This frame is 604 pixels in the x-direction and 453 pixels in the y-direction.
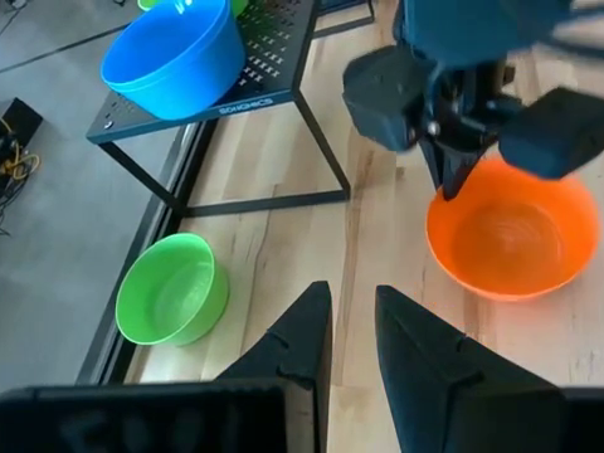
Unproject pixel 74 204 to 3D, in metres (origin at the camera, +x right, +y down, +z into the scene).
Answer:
(-1.254, -0.121, 2.296)

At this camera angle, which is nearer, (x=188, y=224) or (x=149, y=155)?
(x=188, y=224)

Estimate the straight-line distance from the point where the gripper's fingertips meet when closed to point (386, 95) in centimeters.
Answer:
16.0

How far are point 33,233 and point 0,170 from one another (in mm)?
777

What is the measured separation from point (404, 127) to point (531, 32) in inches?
3.05

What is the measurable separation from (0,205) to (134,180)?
3.674 feet

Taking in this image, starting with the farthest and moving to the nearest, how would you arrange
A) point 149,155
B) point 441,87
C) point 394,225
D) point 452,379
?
point 149,155 > point 394,225 > point 441,87 > point 452,379

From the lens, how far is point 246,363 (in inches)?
2.56

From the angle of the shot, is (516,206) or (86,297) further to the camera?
(86,297)

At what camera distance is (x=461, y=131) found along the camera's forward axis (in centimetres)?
26.7

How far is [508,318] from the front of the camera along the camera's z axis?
30.4 centimetres

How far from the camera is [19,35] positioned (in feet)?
13.717

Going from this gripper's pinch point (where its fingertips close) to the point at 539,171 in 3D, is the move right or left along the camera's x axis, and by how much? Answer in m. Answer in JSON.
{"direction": "right", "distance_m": 0.115}

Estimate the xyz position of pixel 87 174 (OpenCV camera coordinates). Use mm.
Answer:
(-1243, -303, 2410)

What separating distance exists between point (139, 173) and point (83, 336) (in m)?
1.555

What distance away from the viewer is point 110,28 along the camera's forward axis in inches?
131.66

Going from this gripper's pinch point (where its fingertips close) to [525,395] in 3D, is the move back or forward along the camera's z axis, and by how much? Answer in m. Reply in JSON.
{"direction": "back", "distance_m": 0.068}

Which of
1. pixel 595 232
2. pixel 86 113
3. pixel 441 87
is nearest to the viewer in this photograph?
pixel 441 87

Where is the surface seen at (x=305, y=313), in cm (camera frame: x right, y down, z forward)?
(0.1, 1.8, 8.5)

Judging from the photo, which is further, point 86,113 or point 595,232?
point 86,113

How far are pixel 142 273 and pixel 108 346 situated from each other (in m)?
0.084

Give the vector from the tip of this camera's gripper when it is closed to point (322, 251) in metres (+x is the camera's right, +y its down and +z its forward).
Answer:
(0.006, 0.005, 0.300)

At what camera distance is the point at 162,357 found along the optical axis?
1.390ft

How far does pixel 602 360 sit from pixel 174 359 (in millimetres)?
369

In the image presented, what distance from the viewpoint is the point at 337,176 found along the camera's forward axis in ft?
1.306

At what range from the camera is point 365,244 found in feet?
1.284

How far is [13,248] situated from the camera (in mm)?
2316
